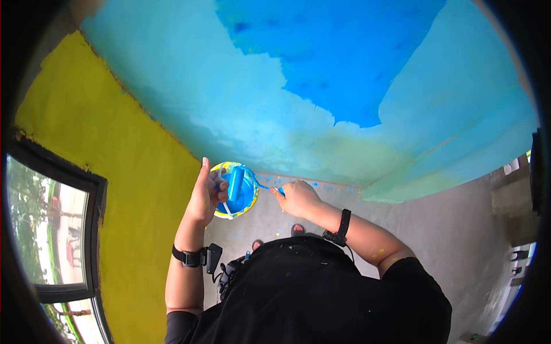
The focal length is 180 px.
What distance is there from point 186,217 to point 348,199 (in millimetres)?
1590

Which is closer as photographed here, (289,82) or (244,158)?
(289,82)

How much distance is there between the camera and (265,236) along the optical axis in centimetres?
151.0

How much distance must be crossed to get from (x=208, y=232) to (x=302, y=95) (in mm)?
1437

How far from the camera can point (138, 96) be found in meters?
0.642

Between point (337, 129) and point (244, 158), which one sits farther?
point (244, 158)

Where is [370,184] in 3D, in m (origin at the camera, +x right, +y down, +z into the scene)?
(0.830, 0.108, 1.398)

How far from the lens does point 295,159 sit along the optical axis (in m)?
1.206

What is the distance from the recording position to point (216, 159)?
1450mm

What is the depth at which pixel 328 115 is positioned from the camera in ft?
2.189

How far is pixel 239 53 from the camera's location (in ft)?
1.392

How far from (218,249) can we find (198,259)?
0.172ft

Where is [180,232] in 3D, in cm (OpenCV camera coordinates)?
(-19.2, 12.1, 30.2)

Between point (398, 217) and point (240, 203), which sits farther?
point (398, 217)

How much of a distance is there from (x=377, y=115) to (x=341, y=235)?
49.8 centimetres

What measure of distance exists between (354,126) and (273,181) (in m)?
1.136

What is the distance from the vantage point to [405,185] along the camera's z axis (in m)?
1.171

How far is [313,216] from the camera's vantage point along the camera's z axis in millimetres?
398

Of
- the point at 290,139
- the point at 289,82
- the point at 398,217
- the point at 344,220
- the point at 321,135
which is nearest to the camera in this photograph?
the point at 344,220

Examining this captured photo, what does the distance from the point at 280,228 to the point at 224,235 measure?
20.78 inches

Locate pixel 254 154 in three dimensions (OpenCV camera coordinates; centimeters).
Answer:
(-15.0, -12.4, 122.6)

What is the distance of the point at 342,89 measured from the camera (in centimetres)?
51.7

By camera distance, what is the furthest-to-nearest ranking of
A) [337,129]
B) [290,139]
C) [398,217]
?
[398,217] > [290,139] > [337,129]
